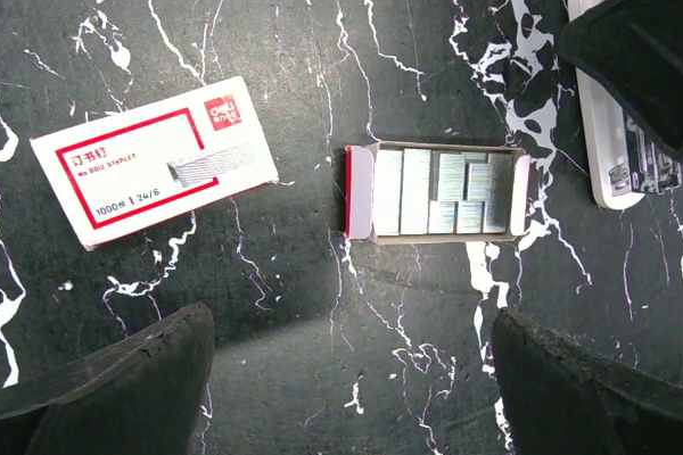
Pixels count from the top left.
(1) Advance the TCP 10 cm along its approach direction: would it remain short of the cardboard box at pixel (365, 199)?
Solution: no
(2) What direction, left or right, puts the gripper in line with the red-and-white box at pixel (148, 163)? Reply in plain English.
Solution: Easy: left.
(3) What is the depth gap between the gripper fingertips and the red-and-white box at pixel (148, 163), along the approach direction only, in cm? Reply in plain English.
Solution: About 4.4 cm, forward only.
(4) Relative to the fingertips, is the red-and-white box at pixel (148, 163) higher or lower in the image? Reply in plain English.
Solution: The red-and-white box at pixel (148, 163) is higher in the image.
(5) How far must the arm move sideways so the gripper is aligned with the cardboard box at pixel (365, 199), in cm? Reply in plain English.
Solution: Looks like 0.5 cm to the right.
